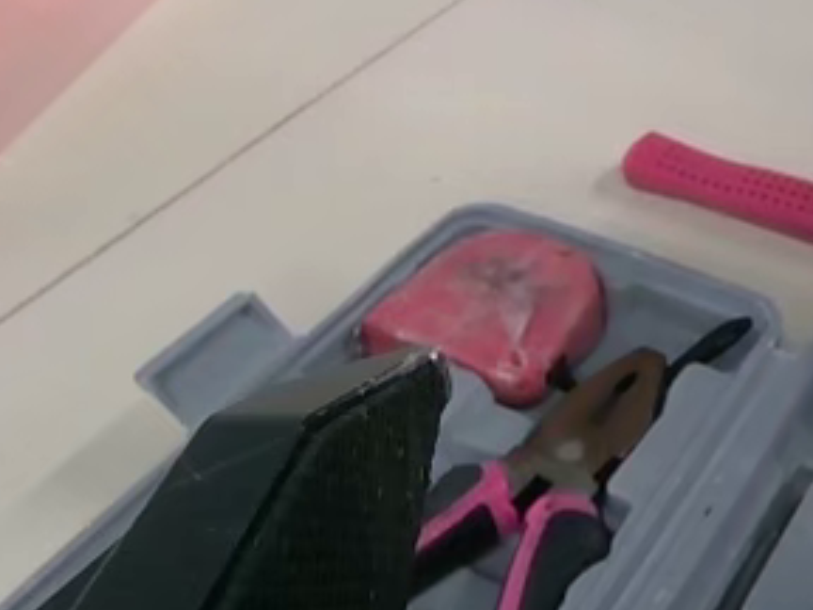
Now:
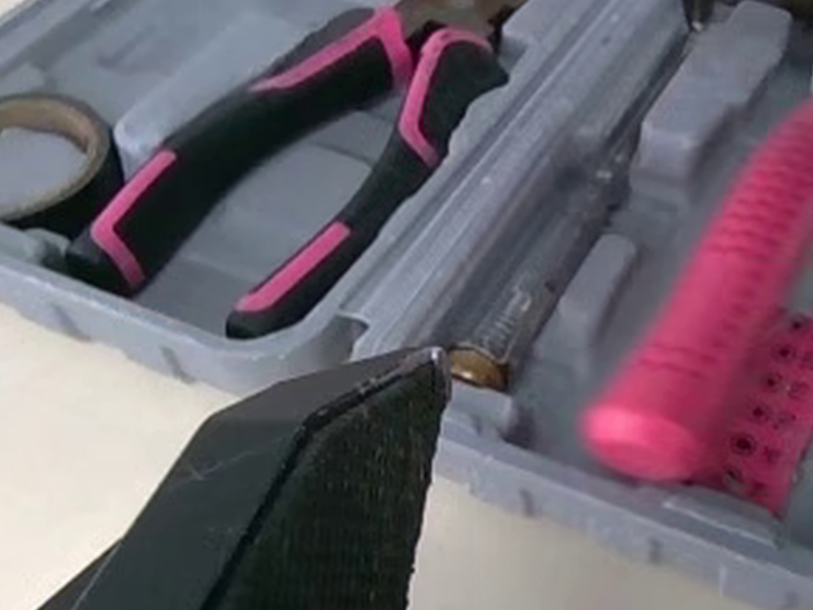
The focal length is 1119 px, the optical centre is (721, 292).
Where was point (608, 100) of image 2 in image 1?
[708, 581]
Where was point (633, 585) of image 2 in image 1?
out of view
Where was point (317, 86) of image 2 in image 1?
[424, 560]
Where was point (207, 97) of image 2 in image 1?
hidden
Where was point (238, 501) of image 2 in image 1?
on the gripper
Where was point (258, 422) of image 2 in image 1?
on the gripper
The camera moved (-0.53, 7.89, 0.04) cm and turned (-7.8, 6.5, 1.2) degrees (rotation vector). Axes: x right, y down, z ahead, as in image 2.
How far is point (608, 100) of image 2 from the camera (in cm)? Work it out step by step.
In image 1: (708, 581)
Lens distortion: small
Without the rotation = (708, 581) rotated by (7.8, -6.5, -1.2) degrees = (586, 426)
Disparity in y = 426 − 100 = 326 px
Pixels from centre = 426 − 292 = 134 px
Depth = (focal length × move down − pixels from centre × move ahead) / disparity = (1119 × 7.89 − 134 × 0.04) / 326 = (8828.91 − 5.36) / 326 = 8823.55 / 326 = 27.1 cm
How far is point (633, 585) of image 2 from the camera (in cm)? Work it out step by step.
In image 1: out of view, so can't triangulate
Depth ≈ 20.2 cm
